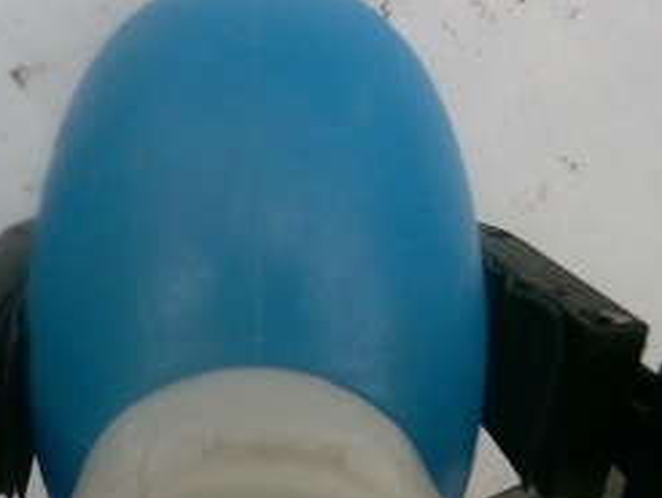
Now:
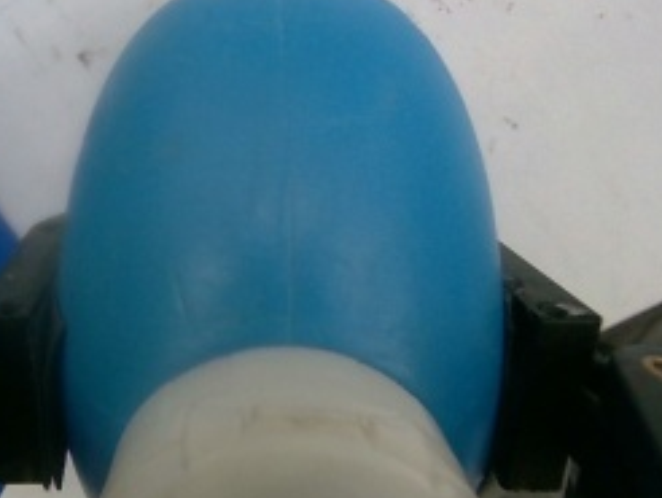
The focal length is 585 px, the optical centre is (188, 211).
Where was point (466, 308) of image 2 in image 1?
on the gripper
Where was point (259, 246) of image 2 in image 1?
moved
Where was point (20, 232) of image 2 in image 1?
out of view
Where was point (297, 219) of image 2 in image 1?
moved
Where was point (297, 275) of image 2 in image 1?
moved
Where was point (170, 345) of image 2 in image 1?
moved
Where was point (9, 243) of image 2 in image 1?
out of view
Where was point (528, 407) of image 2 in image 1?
on the gripper
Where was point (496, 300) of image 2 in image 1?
on the gripper
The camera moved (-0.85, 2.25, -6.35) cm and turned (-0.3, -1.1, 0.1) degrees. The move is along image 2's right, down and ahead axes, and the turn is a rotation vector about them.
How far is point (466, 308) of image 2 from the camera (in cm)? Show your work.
Match in image 1: it moves with the camera, so can't triangulate
Estimated depth ≈ 7.4 cm
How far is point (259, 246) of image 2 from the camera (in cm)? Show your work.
Match in image 1: it moved, so can't triangulate
Estimated depth ≈ 7.0 cm
